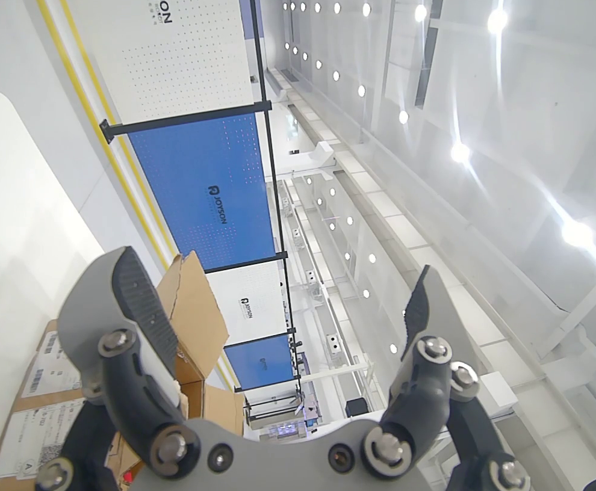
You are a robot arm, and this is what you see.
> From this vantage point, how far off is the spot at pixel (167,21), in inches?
Estimated at 66.0 inches.
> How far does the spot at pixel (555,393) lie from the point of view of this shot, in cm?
About 633.0 centimetres from the camera.
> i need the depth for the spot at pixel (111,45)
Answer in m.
About 1.695 metres from the camera.
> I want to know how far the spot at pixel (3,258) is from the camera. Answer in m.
Maybe 0.357 metres.
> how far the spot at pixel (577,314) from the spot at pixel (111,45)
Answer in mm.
I get 9271 millimetres.
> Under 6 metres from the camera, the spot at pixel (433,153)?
No
